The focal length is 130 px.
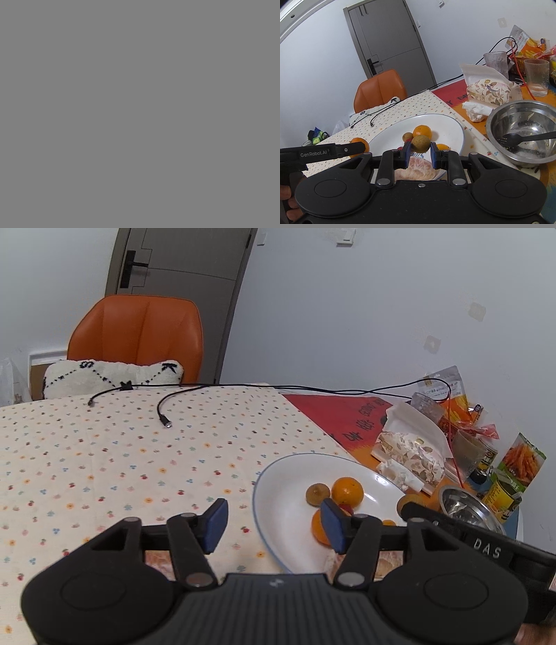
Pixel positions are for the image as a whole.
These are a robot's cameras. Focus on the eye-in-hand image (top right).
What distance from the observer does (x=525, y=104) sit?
0.603ft

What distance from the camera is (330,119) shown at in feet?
5.224

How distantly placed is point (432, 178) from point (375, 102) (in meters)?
0.916

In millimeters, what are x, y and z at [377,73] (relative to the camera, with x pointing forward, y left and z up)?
(1605, 605, 550)

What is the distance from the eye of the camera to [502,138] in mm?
186

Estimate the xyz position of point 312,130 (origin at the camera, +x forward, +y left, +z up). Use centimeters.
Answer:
(152.6, 177.2, -26.9)

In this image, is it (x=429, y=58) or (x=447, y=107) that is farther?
(x=429, y=58)

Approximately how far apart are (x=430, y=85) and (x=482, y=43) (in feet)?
4.016

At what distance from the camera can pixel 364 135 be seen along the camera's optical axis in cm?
42.2

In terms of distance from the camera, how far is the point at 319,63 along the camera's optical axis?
1288mm

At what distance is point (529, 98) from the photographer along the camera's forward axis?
0.860 ft

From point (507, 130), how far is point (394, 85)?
0.813m

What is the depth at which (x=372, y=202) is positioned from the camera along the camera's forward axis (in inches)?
1.63

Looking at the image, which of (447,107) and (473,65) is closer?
(473,65)

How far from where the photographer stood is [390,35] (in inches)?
58.21

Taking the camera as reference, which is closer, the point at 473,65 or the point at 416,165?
the point at 416,165

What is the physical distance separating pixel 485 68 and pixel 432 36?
1.266 m
